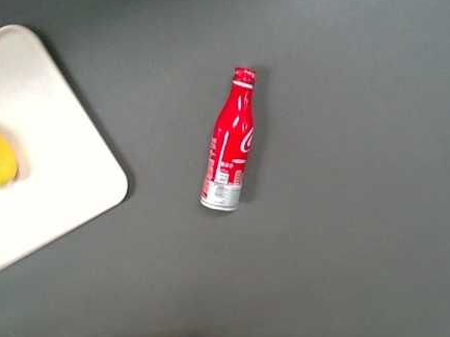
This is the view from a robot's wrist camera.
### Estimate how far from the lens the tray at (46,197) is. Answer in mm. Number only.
575

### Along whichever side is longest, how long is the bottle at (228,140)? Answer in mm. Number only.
184

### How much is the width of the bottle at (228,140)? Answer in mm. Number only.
50

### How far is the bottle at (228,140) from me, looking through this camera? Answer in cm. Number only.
49.8

